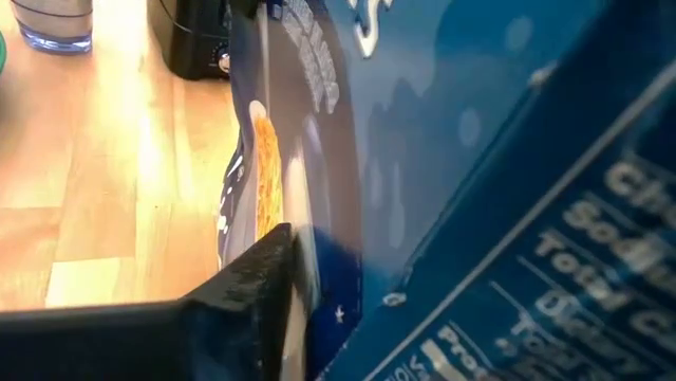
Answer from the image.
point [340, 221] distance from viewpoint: 4 inches
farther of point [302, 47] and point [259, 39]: Point [259, 39]
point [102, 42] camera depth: 16 inches
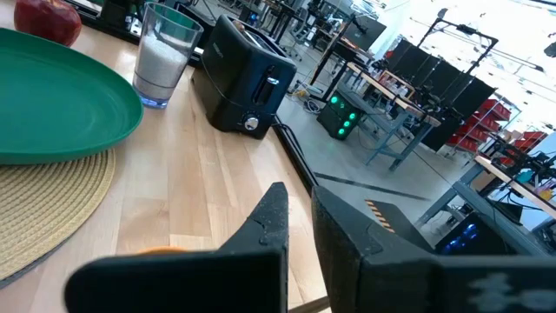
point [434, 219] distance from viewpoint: 116 inches
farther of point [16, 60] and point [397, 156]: Point [397, 156]
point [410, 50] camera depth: 132 inches
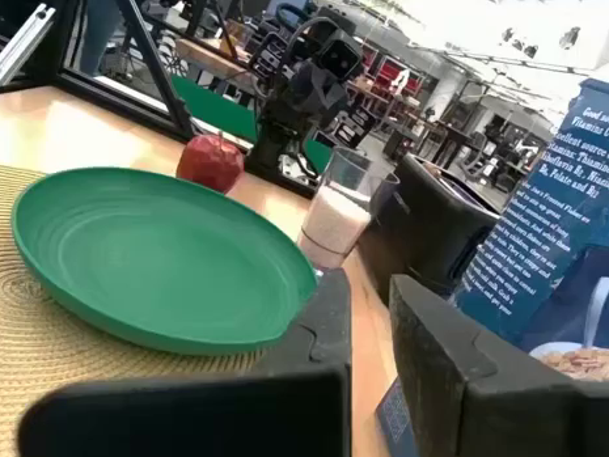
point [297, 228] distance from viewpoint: 24 inches
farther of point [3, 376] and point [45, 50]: Point [45, 50]
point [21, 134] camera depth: 20 inches
